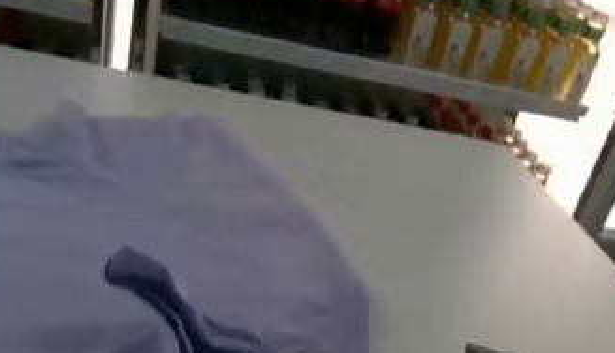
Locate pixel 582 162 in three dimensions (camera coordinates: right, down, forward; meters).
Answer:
(0.900, -0.049, 1.969)

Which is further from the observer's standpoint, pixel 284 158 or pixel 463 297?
pixel 284 158

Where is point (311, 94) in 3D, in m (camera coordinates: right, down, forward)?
(0.013, -0.179, 1.418)

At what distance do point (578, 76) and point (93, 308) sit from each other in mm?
1197

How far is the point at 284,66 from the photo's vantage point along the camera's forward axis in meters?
1.453

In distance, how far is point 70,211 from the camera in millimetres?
410

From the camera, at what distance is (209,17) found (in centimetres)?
117.9

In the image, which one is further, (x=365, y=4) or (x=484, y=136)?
(x=484, y=136)

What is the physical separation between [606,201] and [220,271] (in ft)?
3.424

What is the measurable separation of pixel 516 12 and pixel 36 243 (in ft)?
3.578

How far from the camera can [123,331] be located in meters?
0.322

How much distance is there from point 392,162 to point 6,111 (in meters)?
0.331

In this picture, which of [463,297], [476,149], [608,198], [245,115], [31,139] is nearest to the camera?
[463,297]

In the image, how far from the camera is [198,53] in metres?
1.406

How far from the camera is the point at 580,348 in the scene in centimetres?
39.3

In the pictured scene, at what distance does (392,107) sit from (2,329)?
1.232 metres

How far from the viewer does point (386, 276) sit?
1.395 feet

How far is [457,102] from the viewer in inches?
58.68

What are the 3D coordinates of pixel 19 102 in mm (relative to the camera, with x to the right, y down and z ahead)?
(-231, -58, 539)

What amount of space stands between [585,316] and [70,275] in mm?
346

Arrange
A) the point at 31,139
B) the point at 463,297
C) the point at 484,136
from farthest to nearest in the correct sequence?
the point at 484,136 > the point at 31,139 > the point at 463,297

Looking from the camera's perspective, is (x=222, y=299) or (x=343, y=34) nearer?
(x=222, y=299)

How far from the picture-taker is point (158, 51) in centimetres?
133.1
